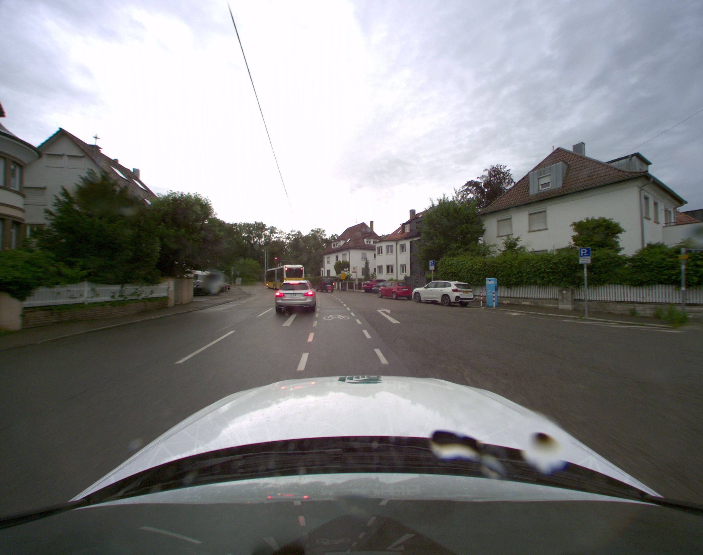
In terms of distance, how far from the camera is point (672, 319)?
1019 centimetres

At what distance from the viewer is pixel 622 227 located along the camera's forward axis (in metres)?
13.4

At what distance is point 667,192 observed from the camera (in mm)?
18477

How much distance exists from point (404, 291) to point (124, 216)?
1771 cm

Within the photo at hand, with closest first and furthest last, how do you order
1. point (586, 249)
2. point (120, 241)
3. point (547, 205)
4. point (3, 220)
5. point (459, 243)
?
point (120, 241), point (586, 249), point (3, 220), point (547, 205), point (459, 243)

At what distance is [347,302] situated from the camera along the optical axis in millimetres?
15229

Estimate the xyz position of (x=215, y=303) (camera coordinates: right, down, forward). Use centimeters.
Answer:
(-929, 181, 1731)

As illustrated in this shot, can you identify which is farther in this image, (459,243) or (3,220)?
(459,243)

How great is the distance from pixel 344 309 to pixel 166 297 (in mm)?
10803

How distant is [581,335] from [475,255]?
562 inches

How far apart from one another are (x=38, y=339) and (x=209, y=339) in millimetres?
6033

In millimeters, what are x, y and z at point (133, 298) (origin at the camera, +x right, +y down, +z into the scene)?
(-11086, 1092, 13068)

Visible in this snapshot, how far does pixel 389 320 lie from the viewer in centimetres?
886

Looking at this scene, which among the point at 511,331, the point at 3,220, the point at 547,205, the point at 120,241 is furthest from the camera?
the point at 547,205

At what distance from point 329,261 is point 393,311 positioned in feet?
155

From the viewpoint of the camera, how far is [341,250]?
5313 cm

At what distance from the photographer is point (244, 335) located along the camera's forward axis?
6757 mm

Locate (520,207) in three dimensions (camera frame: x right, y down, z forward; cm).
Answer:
(1331, -546, 2131)

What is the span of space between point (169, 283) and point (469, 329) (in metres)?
16.4

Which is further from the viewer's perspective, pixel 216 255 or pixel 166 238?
pixel 216 255

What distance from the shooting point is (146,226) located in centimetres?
1271

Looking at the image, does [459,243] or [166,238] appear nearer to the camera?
[166,238]

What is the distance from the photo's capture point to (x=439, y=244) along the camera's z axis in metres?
23.2
